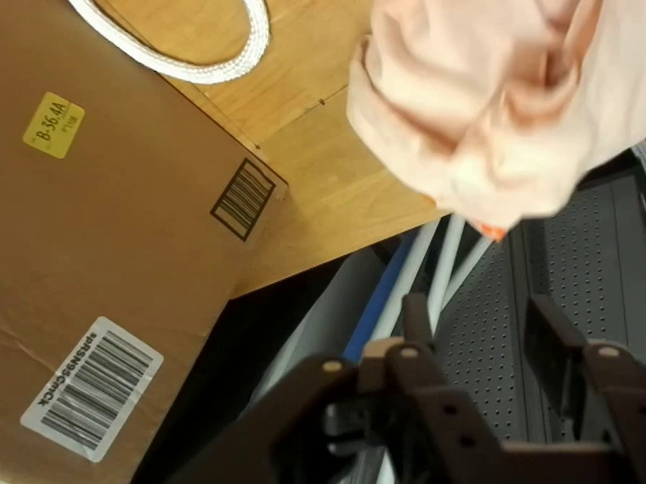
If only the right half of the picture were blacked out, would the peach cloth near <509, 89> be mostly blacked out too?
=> yes
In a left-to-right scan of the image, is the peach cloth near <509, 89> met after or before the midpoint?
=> after
